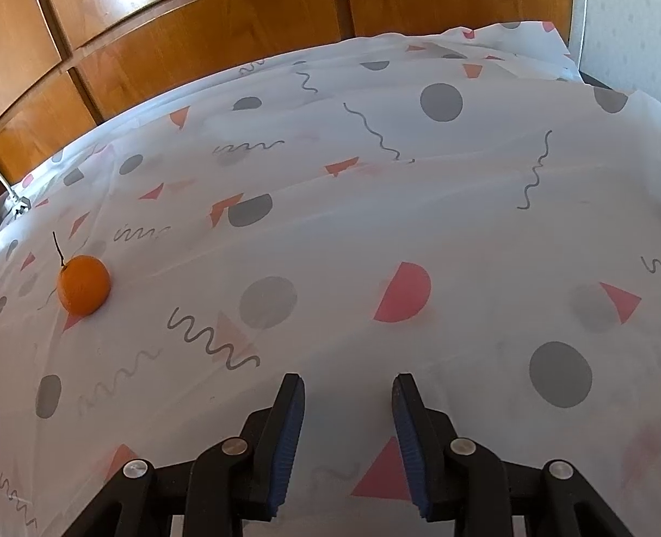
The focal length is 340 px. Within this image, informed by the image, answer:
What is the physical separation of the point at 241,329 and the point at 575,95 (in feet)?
0.872

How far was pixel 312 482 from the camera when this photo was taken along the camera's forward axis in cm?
10.4

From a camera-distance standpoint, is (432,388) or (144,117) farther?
(144,117)

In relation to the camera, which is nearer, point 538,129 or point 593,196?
point 593,196

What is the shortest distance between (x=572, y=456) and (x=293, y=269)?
0.156m

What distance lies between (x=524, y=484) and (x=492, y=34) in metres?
0.442

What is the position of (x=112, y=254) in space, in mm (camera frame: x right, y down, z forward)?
(-169, -14, 220)

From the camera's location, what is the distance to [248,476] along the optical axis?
0.222 feet

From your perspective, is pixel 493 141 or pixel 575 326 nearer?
pixel 575 326

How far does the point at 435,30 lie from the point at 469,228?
0.383 m

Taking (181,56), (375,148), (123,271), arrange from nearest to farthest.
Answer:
(123,271) → (375,148) → (181,56)

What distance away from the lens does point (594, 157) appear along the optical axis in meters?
0.178

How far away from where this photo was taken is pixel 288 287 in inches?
6.52

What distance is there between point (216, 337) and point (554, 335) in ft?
0.517

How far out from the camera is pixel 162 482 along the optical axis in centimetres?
6.4

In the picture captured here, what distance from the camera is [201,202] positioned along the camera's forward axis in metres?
0.231

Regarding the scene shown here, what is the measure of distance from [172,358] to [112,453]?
0.060 meters

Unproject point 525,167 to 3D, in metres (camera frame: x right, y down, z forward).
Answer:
(0.127, -0.069, 0.188)

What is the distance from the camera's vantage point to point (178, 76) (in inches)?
14.79

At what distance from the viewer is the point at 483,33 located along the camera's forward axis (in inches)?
12.04

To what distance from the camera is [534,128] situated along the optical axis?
0.191 meters

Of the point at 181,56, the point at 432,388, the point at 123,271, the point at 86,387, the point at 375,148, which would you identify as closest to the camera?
the point at 432,388

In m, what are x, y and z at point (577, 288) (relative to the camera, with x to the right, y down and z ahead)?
(0.121, 0.008, 0.132)
